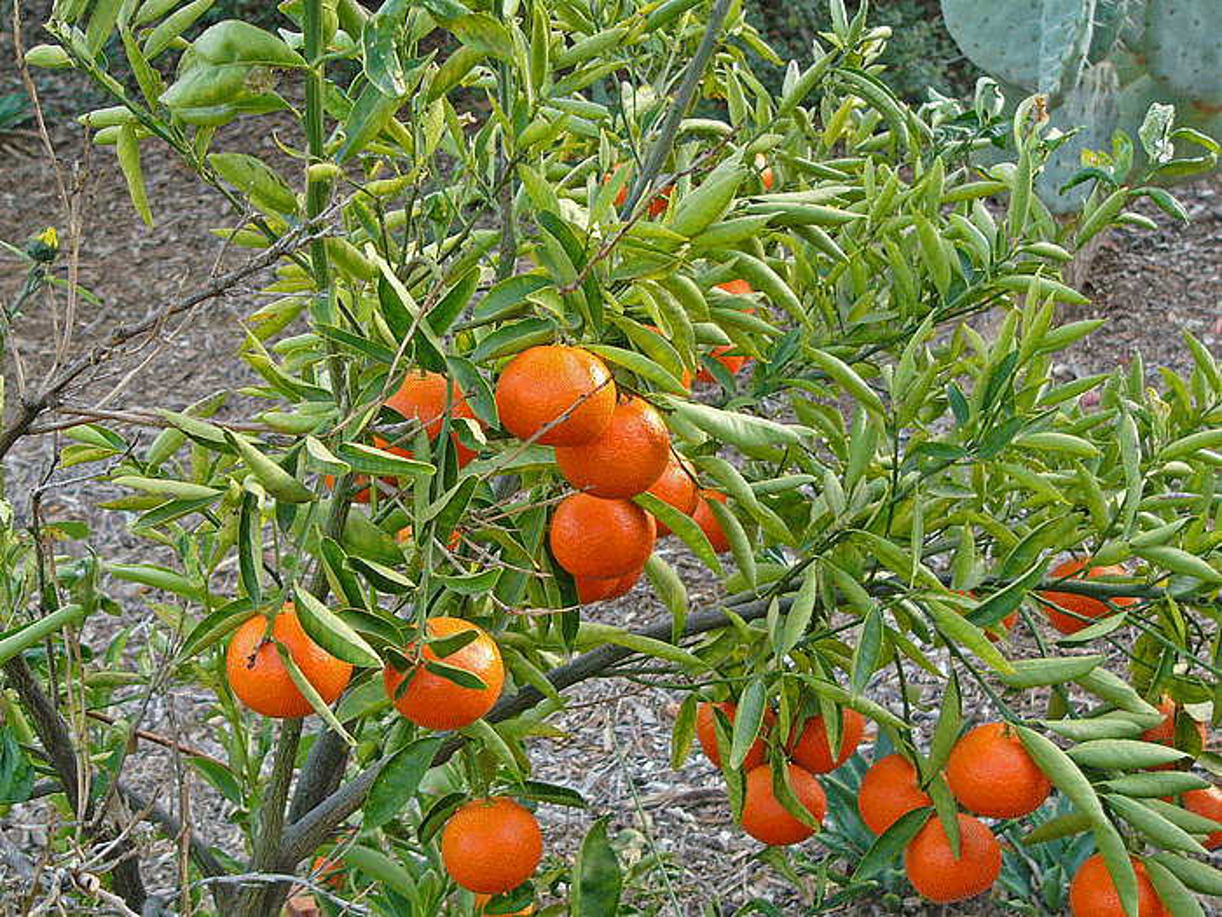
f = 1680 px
(1) I need the width of the orange fruit at column 442, row 690. I need it in inches. Format: JSON
Solution: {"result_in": 2.5}
(2) distance camera the orange fruit at column 442, row 690
I need it in inches. Format: JSON
Solution: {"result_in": 35.6}
(3) I'm about to grab the bright orange citrus at column 271, row 671. How wide is it? I need it in inches. Format: JSON
Solution: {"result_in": 2.6}
(4) What is the length of the green leaf at column 737, row 425 at its widest or tallest, whichever is longer? I need it in inches. Format: JSON
Solution: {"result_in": 3.2}
(5) From where this photo was taken, how far away is the bright orange citrus at column 271, row 671? I need it in inches. Format: JSON
Solution: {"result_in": 35.4}
